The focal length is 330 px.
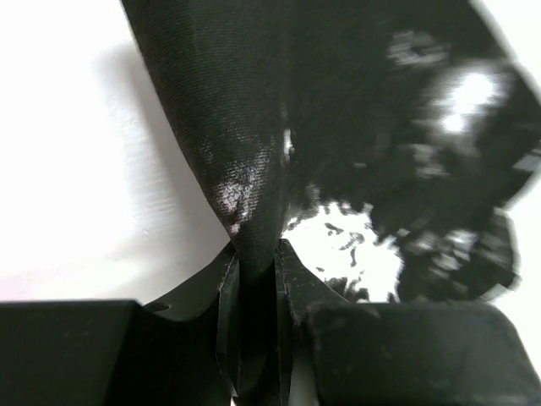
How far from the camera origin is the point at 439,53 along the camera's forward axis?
0.210 metres

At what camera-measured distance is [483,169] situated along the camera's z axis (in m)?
0.228

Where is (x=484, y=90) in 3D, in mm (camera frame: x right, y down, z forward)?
(142, -79, 219)

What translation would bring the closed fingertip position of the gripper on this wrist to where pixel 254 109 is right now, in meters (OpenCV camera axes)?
(-0.002, -0.055, -0.017)

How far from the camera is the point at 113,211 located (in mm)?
187

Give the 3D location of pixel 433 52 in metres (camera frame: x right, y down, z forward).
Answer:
(0.102, -0.099, 0.208)

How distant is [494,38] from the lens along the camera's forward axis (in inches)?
8.67

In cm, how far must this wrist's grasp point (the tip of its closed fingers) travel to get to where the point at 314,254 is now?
5.2

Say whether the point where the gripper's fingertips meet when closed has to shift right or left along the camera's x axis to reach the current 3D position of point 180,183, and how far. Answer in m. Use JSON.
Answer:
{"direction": "left", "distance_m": 0.050}

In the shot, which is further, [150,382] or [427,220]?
[427,220]

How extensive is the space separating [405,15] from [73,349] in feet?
0.774

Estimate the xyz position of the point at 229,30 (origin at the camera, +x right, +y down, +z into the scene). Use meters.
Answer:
(-0.016, -0.067, 0.124)

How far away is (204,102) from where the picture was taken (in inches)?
4.67

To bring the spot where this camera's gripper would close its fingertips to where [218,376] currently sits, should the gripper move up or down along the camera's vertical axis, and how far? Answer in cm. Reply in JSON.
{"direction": "down", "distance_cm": 2.2}

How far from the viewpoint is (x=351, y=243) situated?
20.1 cm

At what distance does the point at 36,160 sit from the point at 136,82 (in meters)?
0.067

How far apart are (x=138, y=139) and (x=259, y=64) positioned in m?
0.091

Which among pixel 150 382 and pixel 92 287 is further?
pixel 92 287

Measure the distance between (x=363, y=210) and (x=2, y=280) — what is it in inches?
7.98

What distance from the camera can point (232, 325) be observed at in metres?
0.093

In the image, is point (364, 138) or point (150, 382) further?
point (364, 138)

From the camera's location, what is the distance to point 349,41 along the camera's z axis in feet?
0.611

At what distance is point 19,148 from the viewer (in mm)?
170

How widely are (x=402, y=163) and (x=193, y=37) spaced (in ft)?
0.479

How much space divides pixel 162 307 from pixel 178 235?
13.1cm
